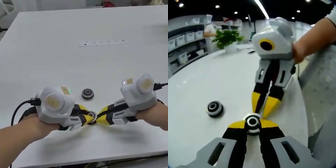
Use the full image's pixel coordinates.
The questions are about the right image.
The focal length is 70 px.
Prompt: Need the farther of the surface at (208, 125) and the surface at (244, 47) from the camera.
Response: The surface at (244, 47).

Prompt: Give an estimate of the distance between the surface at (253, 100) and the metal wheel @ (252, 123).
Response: 49 mm.

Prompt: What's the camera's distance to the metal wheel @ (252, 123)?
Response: 120 mm.

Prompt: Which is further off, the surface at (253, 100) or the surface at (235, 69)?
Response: The surface at (235, 69).

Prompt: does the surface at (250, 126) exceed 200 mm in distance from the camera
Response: No.

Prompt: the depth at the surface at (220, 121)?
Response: 138 mm.

